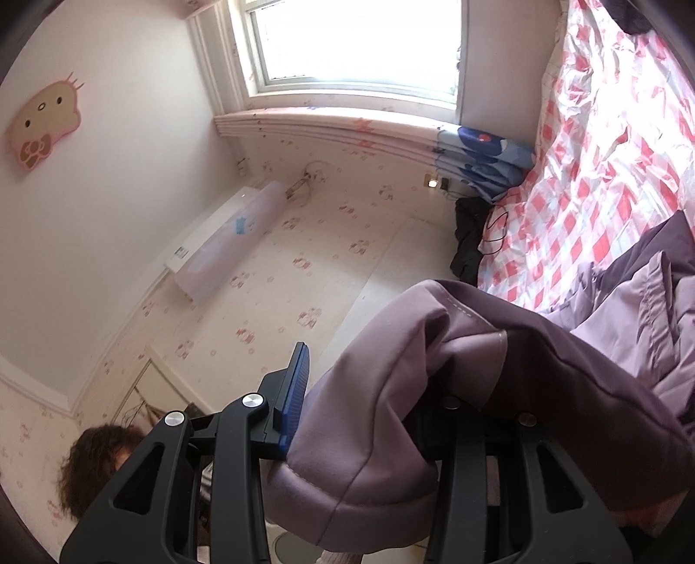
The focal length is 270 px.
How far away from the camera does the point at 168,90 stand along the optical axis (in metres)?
1.13

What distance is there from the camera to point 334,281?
4.858 ft

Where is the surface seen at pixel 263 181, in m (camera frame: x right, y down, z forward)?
(-0.692, -0.840, 2.064)

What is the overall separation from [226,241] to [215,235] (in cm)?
8.3

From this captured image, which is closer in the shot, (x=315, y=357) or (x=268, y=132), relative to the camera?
(x=315, y=357)

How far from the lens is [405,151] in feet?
3.94

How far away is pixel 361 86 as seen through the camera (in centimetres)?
124.3

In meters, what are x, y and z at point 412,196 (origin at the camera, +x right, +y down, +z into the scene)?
(0.417, -0.533, 1.572)

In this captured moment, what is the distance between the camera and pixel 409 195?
1.58 meters

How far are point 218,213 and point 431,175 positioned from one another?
4.521 ft

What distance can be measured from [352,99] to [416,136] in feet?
1.54

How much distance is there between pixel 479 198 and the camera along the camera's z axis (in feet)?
3.90

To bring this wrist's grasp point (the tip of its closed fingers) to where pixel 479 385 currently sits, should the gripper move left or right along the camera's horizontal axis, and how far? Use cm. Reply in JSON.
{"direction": "right", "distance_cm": 4.2}

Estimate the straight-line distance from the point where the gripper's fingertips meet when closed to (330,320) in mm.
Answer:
1231

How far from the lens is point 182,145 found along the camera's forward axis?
1.47m

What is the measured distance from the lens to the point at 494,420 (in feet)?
0.22

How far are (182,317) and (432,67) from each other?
2025mm

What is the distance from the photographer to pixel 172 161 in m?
1.45

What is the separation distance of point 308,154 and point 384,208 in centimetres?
66.5

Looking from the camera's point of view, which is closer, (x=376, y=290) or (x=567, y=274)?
(x=567, y=274)

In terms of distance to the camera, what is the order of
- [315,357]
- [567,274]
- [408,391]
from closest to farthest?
[408,391], [567,274], [315,357]

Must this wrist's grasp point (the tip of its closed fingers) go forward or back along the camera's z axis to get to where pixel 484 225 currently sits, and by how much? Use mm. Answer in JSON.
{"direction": "forward", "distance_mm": 973}

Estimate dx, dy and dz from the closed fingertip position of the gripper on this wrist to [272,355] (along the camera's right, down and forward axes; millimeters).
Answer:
(-369, 334, 1137)

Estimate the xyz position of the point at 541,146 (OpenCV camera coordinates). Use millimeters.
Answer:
(772, -535, 739)

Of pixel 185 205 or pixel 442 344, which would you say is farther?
pixel 185 205

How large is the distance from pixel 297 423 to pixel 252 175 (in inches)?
94.88

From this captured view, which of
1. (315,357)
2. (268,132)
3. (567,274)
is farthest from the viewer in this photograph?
(268,132)
